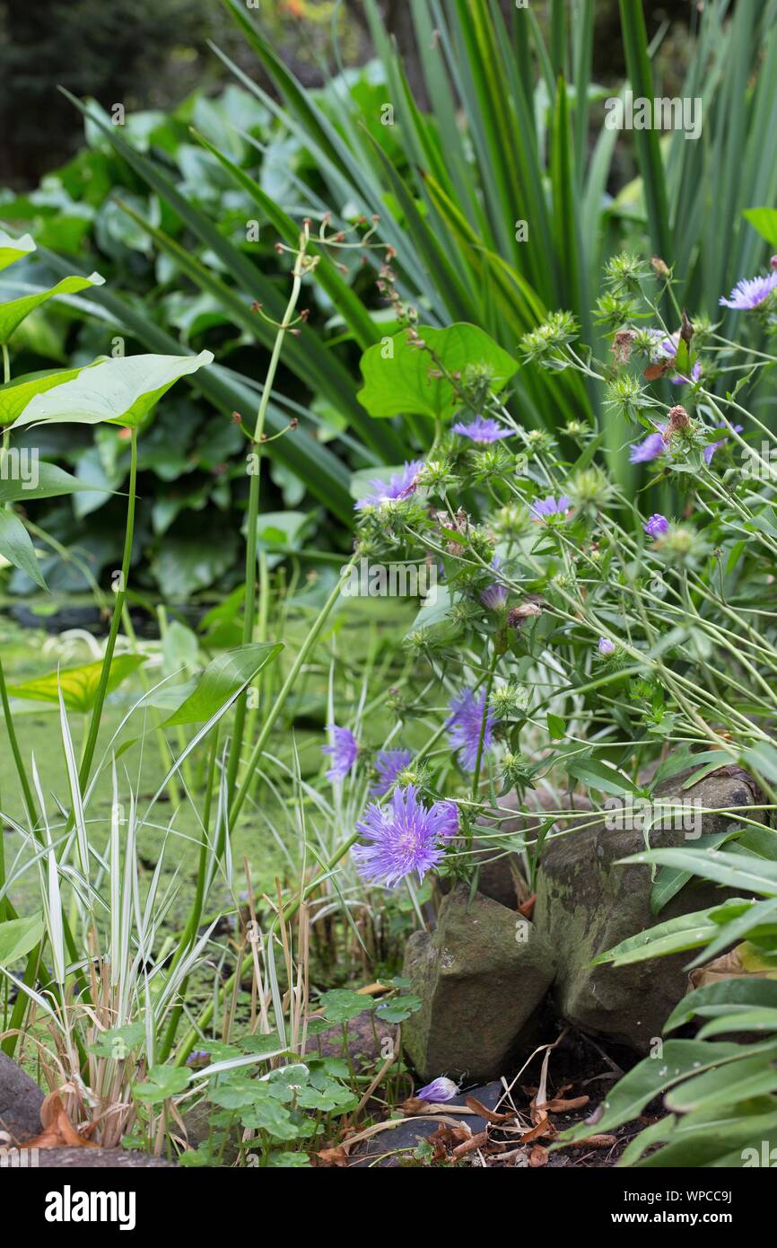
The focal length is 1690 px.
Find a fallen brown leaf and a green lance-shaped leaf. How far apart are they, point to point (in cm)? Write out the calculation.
Fallen brown leaf: pixel (57, 1127), depth ~ 103.7 cm
Green lance-shaped leaf: pixel (112, 391), depth ~ 108.4 cm
Gap in the image plane ~ 45.8 cm
Depth gap = 108.4 - 103.7 = 4.7 cm
Total distance = sqrt(gap in the image plane**2 + depth gap**2) = sqrt(45.8**2 + 4.7**2) = 46.0 cm
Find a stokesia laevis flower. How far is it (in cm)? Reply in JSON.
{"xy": [402, 838], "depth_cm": 112.6}
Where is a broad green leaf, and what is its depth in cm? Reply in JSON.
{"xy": [658, 1080], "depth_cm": 95.4}
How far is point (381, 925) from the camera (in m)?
1.476
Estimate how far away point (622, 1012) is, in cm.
114.4
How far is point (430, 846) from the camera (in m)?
1.119
